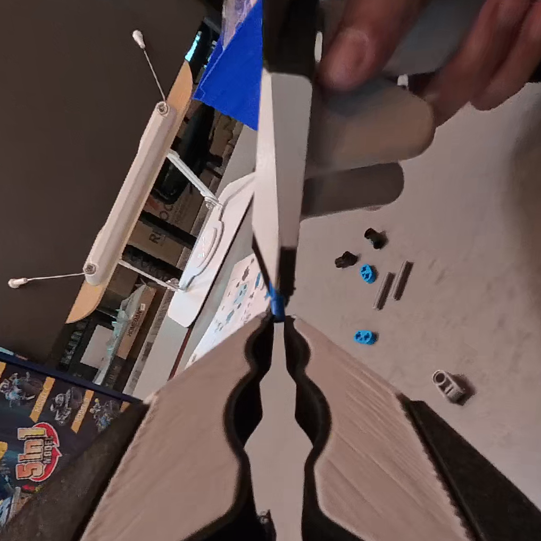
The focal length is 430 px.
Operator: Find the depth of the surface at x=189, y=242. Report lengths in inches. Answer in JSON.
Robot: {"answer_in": 90.0}
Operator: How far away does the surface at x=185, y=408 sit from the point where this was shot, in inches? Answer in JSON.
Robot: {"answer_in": 3.5}
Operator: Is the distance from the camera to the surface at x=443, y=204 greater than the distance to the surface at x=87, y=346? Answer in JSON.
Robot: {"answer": false}
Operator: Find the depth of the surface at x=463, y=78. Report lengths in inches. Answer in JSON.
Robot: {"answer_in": 7.2}
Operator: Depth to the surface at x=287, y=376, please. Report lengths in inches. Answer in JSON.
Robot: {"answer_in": 11.8}
